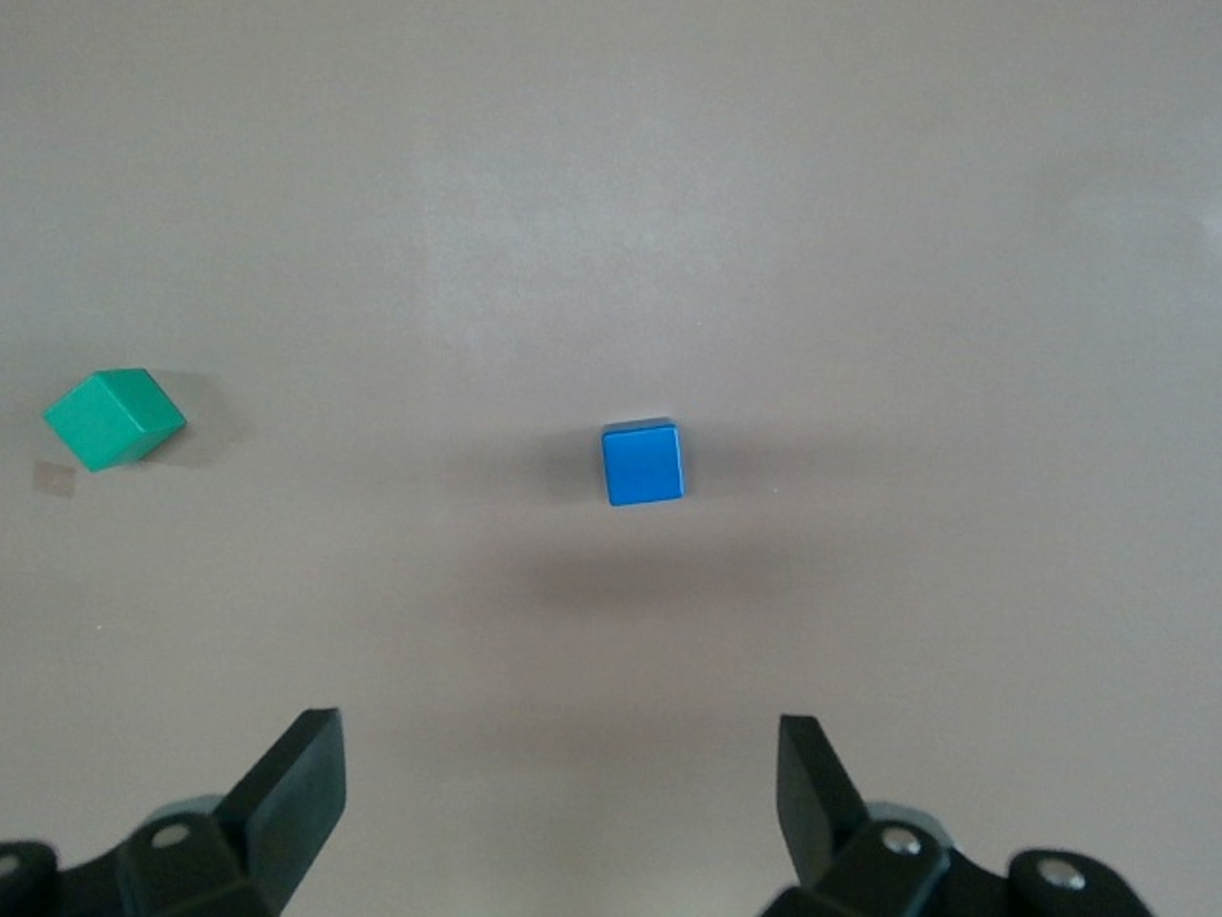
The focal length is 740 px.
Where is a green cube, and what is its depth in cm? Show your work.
Position in the image: (113, 419)
Edges: (72, 452), (159, 384)
Size in pixels = √((159 - 72)² + (452 - 384)²) = 110 px
Actual size ≈ 7.0 cm
Depth = focal length · actual size / size in pixels = 740 · 7.0 / 110 = 47.1 cm
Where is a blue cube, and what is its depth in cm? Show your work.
Position in the image: (640, 463)
Edges: (639, 421), (647, 502)
Size in pixels = √((647 - 639)² + (502 - 421)²) = 81 px
Actual size ≈ 5.4 cm
Depth = focal length · actual size / size in pixels = 740 · 5.4 / 81 = 49.3 cm
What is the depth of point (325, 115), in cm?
49.1
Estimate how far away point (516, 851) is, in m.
0.592
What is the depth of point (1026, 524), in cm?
54.5
